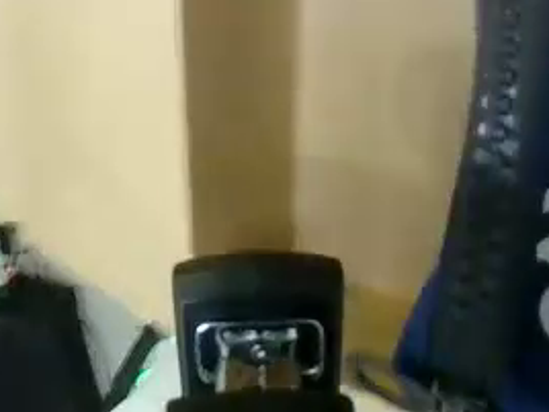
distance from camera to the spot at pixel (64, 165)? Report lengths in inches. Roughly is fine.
14
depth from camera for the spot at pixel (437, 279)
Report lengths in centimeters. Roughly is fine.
23
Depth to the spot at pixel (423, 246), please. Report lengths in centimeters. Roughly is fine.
35
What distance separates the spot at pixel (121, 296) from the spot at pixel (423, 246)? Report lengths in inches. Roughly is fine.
6
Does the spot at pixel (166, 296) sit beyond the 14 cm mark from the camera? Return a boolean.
true
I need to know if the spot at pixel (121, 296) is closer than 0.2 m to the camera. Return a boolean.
false
